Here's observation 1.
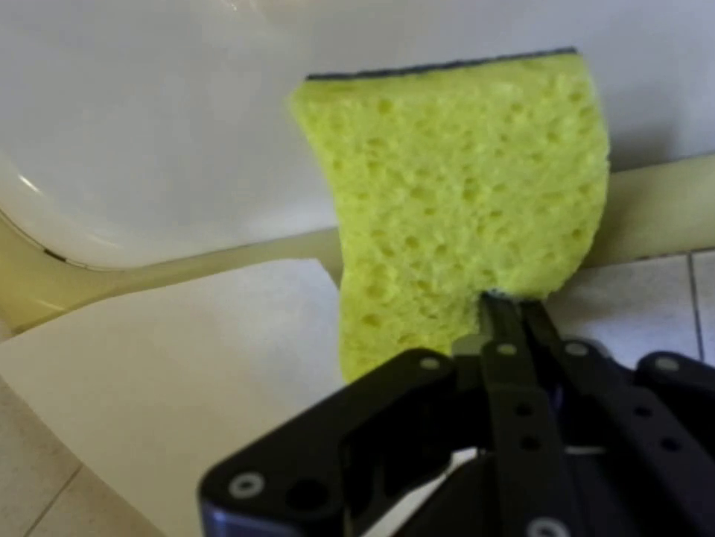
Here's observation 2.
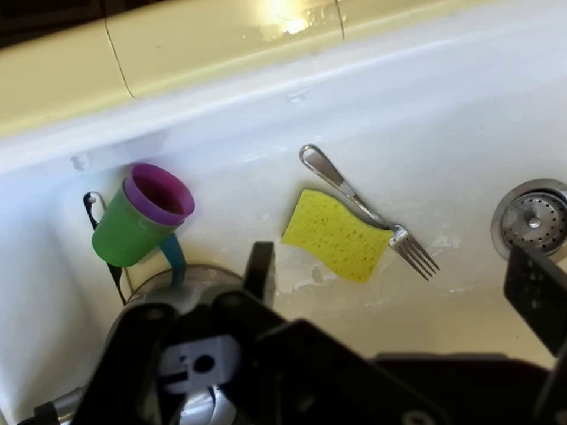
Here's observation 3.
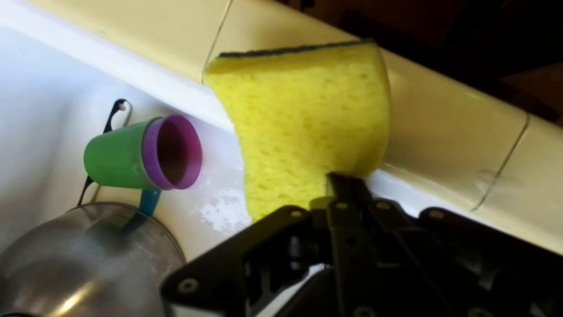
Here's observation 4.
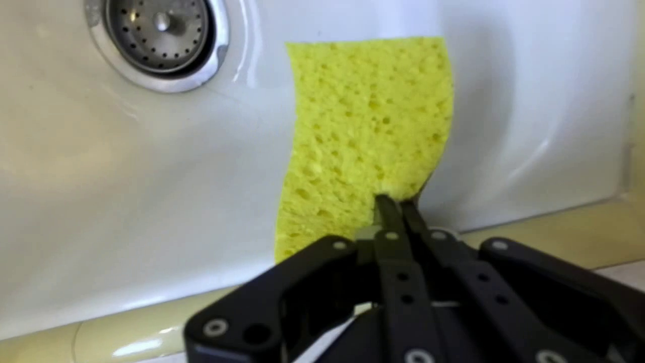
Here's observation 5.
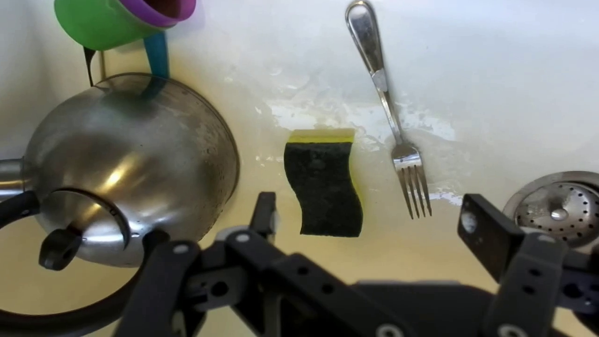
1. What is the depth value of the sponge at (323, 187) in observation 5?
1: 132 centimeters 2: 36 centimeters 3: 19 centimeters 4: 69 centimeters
2: 36 centimeters
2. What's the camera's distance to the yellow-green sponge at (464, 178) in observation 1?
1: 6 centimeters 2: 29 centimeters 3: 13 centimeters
3: 13 centimeters
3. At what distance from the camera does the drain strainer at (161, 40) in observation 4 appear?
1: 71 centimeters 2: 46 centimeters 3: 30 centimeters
3: 30 centimeters
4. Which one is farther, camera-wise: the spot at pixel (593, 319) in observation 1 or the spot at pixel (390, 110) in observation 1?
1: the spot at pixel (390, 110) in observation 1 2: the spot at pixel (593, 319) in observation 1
2: the spot at pixel (593, 319) in observation 1
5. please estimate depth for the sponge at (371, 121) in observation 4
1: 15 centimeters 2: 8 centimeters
1: 15 centimeters
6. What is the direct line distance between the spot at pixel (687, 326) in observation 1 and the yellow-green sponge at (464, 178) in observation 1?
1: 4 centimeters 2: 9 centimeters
2: 9 centimeters
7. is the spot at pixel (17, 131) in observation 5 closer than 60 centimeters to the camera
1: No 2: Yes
2: Yes
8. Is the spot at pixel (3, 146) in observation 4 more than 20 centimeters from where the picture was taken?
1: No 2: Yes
2: Yes
